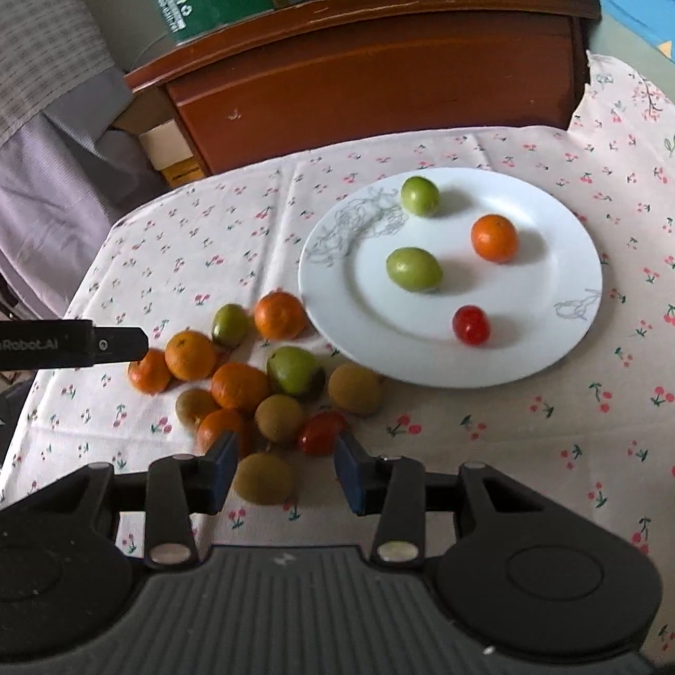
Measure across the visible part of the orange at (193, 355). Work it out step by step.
Real size ≈ 3.5 cm
Endpoints: (164, 355), (216, 355)
Apparent size = 216 - 164 = 52 px
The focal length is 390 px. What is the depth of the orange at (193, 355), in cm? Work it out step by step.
Depth = focal length × real size / apparent size = 390 × 3.5 / 52 = 26.2 cm
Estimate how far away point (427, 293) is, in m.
0.227
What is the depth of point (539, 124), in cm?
29.2
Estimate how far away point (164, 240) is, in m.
0.389
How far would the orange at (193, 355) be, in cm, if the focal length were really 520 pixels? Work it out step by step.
Depth = focal length × real size / apparent size = 520 × 3.5 / 52 = 35.0 cm
